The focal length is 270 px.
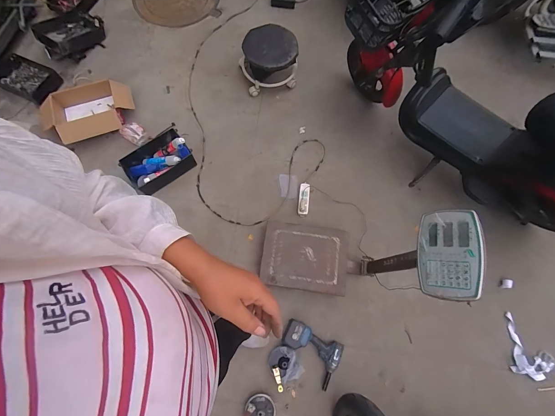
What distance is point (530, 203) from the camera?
52.05 inches

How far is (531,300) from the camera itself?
138.4 centimetres

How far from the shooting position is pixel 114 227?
321 millimetres

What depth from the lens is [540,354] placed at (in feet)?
4.299

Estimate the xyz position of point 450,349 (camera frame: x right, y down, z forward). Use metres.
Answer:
(0.858, 0.702, 1.347)

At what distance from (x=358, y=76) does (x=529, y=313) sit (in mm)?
1549

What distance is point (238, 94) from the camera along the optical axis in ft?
5.537

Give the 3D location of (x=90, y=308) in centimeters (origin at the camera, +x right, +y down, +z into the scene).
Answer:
(-13.1, 7.0, 18.4)

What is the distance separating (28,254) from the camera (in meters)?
0.161

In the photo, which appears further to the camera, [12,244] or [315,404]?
[315,404]

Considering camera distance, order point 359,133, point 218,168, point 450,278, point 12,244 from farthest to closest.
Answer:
point 359,133
point 218,168
point 450,278
point 12,244

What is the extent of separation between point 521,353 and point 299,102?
1731mm

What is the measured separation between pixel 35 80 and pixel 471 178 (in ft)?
8.532

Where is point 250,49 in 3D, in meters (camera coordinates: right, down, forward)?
(-0.157, -0.894, 1.516)

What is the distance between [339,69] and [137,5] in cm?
154.7

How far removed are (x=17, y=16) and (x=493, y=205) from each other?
3.028 metres

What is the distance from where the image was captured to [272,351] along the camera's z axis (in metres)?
1.211

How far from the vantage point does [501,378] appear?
4.167 ft

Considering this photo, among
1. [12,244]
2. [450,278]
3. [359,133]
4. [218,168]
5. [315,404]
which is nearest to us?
[12,244]

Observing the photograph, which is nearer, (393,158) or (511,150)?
(511,150)

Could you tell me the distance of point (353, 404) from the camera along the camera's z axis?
1052 millimetres

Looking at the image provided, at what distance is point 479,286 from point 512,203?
40.08 inches

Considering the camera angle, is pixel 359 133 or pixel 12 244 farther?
pixel 359 133
